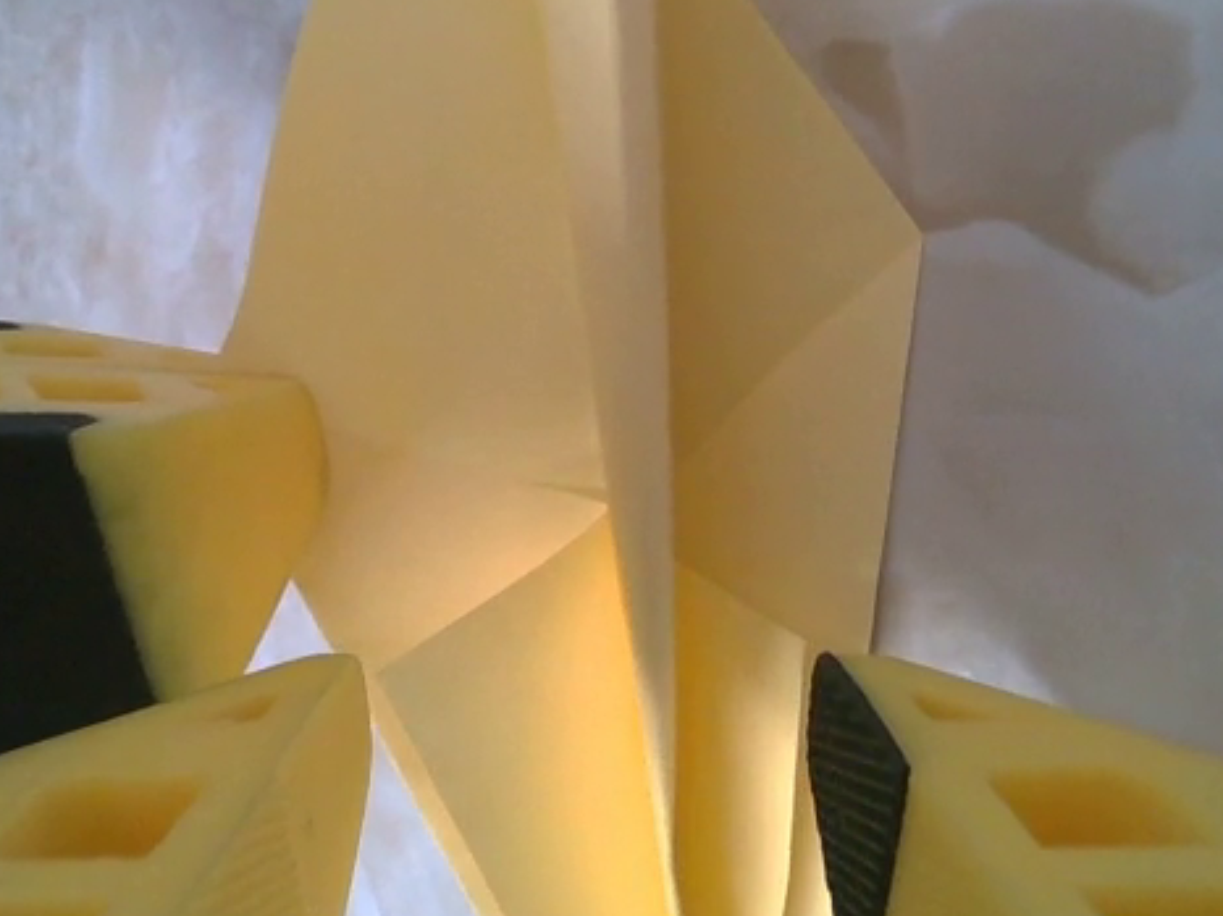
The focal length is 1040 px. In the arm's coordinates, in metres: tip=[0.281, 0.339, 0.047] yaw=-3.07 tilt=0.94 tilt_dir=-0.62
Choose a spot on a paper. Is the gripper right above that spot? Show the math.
Paper: at (576, 686)
Spot straight below the gripper: (814, 645)
Gap right in the picture: about -0.028 m
Gap up in the picture: about -0.007 m
Picture right, in the arm's axes = (cos(yaw), sin(yaw)) = (cos(-3.07), sin(-3.07)) = (-0.997, -0.072)
Picture up, in the arm's axes = (-sin(yaw), cos(yaw)) = (0.072, -0.997)
Move = gap right * picture right + gap up * picture up = -0.028 * (-0.997, -0.072) + (-0.007) * (0.072, -0.997) = (0.027, 0.009) m
New position = tip + move = (0.281, 0.339) + (0.027, 0.009) = (0.308, 0.348) m
Distance to move = sqrt(0.027^2 + 0.009^2) = 0.028 m
Lined up (within 0.02 m)? 0.028 >= 0.02, so no
